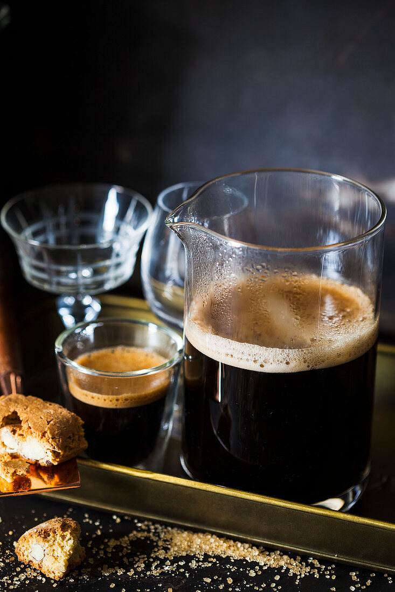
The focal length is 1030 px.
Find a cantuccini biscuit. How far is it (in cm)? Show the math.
Position in the image: (52, 547)
Endpoints: (16, 554), (78, 542)
Span in pixels = sqrt((78 - 16)^2 + (554 - 542)^2) = 63 px
Physical span ≈ 2.7 cm
Distance from the camera = focal length * physical span / span in pixels = 1030 * 2.7 / 63 = 44.1 cm
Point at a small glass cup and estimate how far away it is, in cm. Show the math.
Position in the image: (120, 388)
Endpoints: (105, 318), (140, 467)
Span in pixels = sqrt((140 - 105)^2 + (467 - 318)^2) = 153 px
Physical span ≈ 7.2 cm
Distance from the camera = focal length * physical span / span in pixels = 1030 * 7.2 / 153 = 48.5 cm
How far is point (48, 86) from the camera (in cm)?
69.2
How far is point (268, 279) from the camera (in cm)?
42.6
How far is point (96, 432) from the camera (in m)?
0.47
